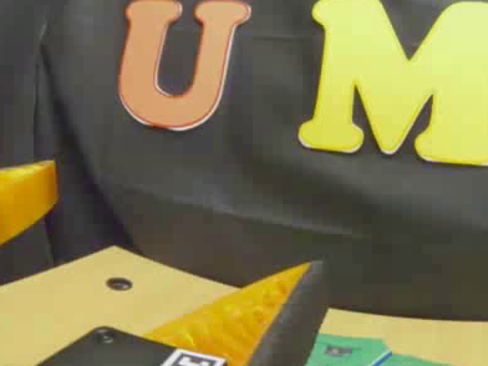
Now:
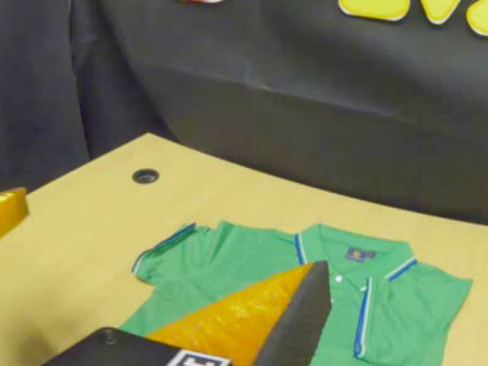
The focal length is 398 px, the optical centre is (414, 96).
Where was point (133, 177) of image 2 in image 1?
[107, 283]
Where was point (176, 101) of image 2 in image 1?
[143, 221]
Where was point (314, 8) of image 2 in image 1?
[276, 139]
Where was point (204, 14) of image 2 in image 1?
[171, 140]
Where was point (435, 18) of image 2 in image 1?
[386, 148]
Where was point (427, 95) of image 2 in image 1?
[384, 214]
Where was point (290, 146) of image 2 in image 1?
[258, 265]
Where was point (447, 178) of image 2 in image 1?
[409, 287]
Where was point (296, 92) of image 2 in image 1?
[262, 216]
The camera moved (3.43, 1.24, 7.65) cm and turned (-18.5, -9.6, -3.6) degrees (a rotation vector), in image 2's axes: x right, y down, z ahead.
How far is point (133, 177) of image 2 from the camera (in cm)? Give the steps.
Same point in image 1: (107, 283)
Lens distortion: too large to triangulate
Estimated depth ≈ 60.7 cm
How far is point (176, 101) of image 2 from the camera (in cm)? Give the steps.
Same point in image 1: (143, 221)
Lens distortion: too large to triangulate
Estimated depth ≈ 72.4 cm
